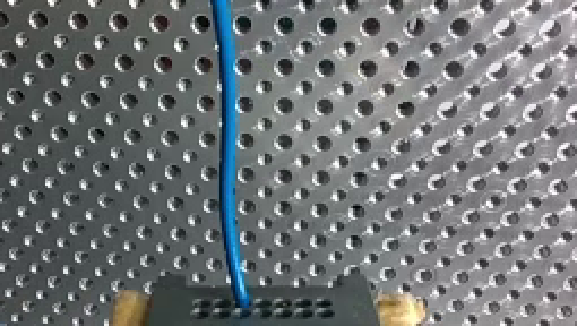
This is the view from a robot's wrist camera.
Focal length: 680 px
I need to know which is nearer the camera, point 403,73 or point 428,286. Point 403,73.
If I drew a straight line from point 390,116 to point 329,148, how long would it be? 35mm.
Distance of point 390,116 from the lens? 346mm.
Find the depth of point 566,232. 373mm.
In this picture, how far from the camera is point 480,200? 364mm.
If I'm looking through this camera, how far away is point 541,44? 326mm.
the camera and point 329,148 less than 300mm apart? No.
